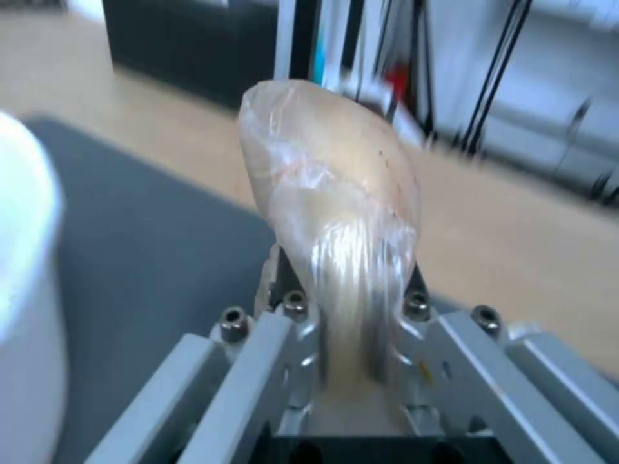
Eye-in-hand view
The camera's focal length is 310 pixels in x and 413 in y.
Quick one: depth of point 58,396? Use meters. Leave out the unit.
0.160

How far away from the viewer does point 233,66 sit? Use meters. Leave out the unit.
0.398

What's the camera depth reading for point 258,97? Use meters. Leave out the unit.
0.142

Find the depth of point 233,279. Use meters. Leave out the unit.
0.251

Do you think point 576,92 or point 378,283 is closer to the camera?
point 378,283

